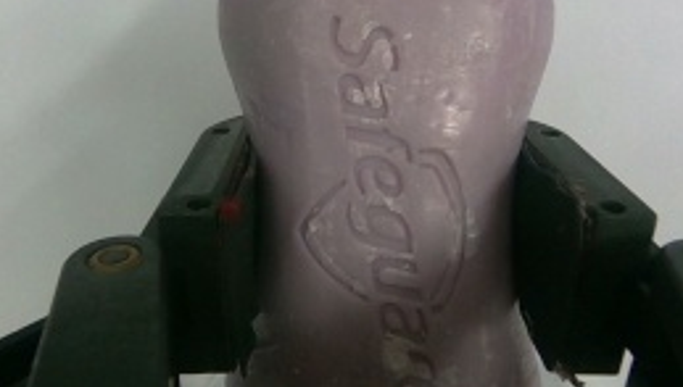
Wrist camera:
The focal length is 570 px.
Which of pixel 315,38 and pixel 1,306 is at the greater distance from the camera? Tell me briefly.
Of pixel 315,38 and pixel 1,306, the more remote from the camera is pixel 1,306.
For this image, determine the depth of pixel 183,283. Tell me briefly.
The camera is separated from pixel 183,283 by 2.7 in.
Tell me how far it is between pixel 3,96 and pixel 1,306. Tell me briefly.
Pixel 1,306 lies at a distance from pixel 3,96 of about 2.8 in.
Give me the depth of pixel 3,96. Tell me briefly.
From where the picture was taken, pixel 3,96 is about 7.3 in away.
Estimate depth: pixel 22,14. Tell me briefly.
The z-distance from the camera to pixel 22,14 is 7.2 in.
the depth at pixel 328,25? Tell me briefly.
Pixel 328,25 lies at roughly 2.6 in from the camera.
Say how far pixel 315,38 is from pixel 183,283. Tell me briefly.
Pixel 315,38 and pixel 183,283 are 1.3 in apart.
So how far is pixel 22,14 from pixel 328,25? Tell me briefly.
A string stretched from pixel 22,14 to pixel 328,25 would measure 6.3 in.
